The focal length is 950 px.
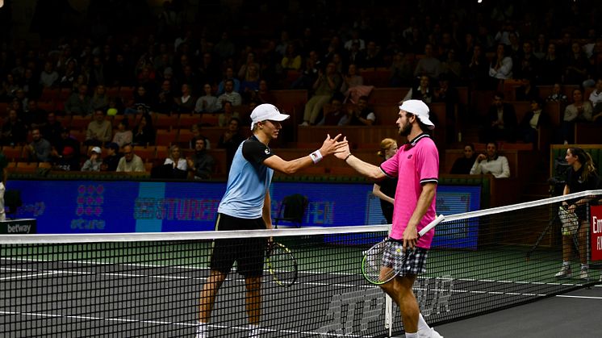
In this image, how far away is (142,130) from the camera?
21.7 meters

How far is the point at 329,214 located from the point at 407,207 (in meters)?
10.3

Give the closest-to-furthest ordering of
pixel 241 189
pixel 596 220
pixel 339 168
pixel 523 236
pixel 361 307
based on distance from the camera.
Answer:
pixel 241 189 < pixel 361 307 < pixel 596 220 < pixel 523 236 < pixel 339 168

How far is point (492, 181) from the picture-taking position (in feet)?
55.0

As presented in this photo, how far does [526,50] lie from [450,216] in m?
12.3

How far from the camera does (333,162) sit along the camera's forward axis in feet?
62.0

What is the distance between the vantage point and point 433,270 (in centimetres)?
1258

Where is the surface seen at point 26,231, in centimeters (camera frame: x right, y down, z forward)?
(-498, 113, 1722)

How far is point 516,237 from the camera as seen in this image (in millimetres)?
15656

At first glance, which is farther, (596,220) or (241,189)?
(596,220)

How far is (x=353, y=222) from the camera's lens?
56.2 feet

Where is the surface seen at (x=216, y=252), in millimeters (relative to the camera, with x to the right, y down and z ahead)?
(-673, 663, 7578)

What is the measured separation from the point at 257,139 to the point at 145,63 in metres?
18.9

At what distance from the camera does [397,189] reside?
7.29 meters

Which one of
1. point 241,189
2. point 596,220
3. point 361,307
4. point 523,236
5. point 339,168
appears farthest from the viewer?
point 339,168

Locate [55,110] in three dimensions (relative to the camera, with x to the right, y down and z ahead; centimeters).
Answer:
(-645, -155, 2495)

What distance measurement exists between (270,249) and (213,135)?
12.9 meters

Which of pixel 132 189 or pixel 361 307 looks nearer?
pixel 361 307

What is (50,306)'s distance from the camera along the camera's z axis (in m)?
10.9

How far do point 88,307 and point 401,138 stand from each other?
902 centimetres

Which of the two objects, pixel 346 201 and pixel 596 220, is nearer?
pixel 596 220

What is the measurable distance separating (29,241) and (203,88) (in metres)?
17.5

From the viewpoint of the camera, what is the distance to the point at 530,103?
19.0 meters
